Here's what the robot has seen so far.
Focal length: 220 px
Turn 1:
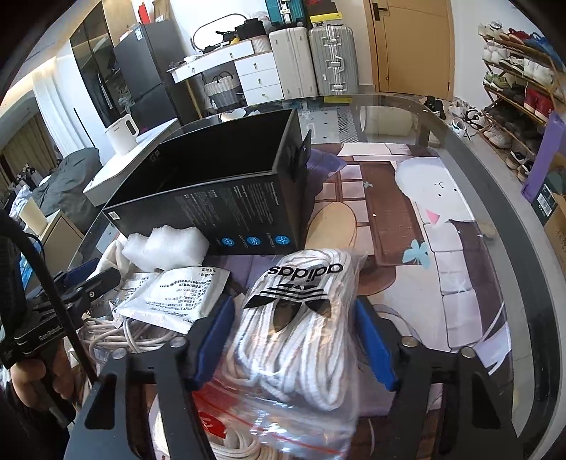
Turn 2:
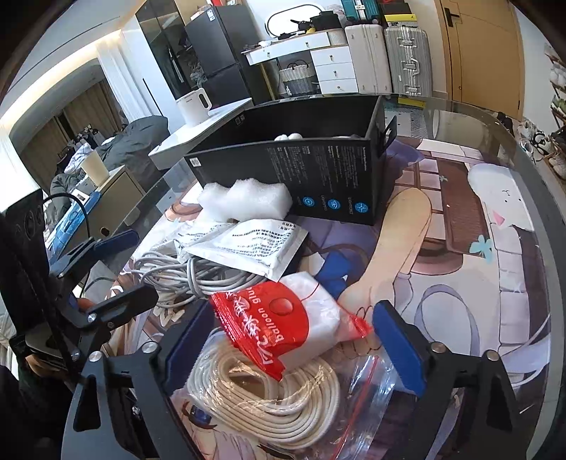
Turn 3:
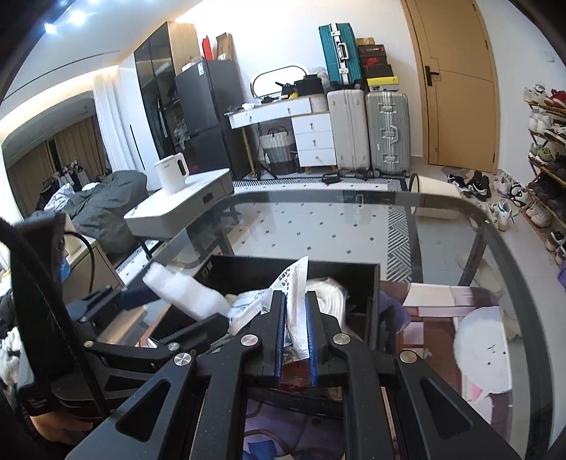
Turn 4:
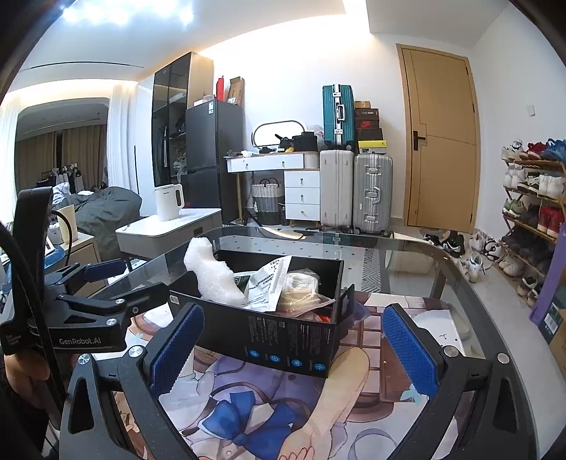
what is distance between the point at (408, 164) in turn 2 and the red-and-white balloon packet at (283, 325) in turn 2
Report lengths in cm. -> Approx. 21.0 centimeters
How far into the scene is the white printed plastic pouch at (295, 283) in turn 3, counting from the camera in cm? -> Approx. 12.7 centimeters
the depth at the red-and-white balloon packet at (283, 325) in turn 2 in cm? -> Approx. 9.6 centimeters
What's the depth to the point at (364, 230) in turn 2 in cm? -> Approx. 16.3 centimeters
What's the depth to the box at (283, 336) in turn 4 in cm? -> Approx. 17.2 centimeters
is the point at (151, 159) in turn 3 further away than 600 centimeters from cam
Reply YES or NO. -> NO
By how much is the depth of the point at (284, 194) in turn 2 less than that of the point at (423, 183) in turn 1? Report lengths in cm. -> 2.9 centimeters
